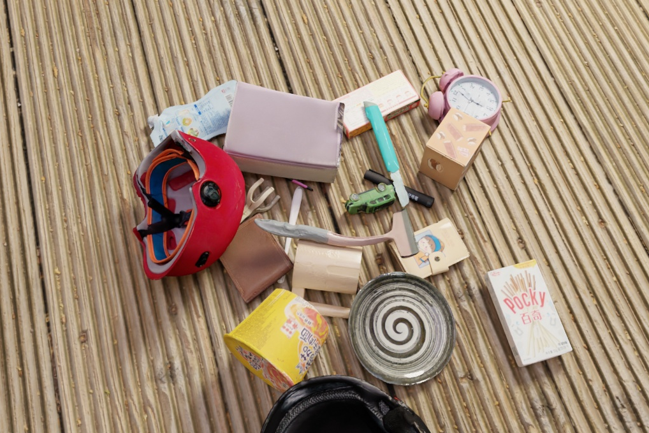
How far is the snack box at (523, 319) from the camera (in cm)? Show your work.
Edges: (508, 266), (546, 360)
Actual size ≈ 16.2 cm
Size in the image = √((546 − 508)² + (360 − 266)²) = 101 px
Focal length ≈ 580 px
Depth = focal length × actual size / size in the image = 580 × 16.2 / 101 = 93.0 cm
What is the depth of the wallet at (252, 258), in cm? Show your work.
Edges: (240, 224), (279, 279)
Actual size ≈ 11.1 cm
Size in the image = √((279 − 240)² + (279 − 224)²) = 67 px
Depth = focal length × actual size / size in the image = 580 × 11.1 / 67 = 96.1 cm
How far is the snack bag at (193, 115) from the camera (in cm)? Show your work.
Edges: (149, 136), (234, 99)
Actual size ≈ 16.9 cm
Size in the image = √((234 − 149)² + (136 − 99)²) = 93 px
Depth = focal length × actual size / size in the image = 580 × 16.9 / 93 = 105.4 cm
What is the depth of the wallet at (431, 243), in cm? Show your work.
Edges: (398, 263), (460, 235)
Actual size ≈ 11.6 cm
Size in the image = √((460 − 398)² + (263 − 235)²) = 68 px
Depth = focal length × actual size / size in the image = 580 × 11.6 / 68 = 98.9 cm
